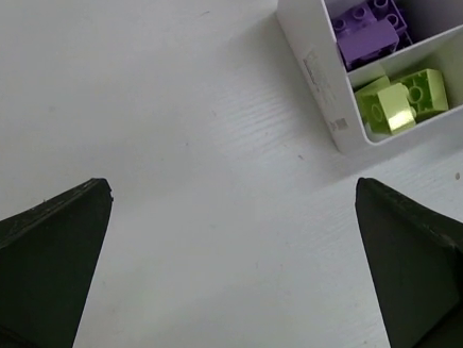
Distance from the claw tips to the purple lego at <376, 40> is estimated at 141 millimeters.
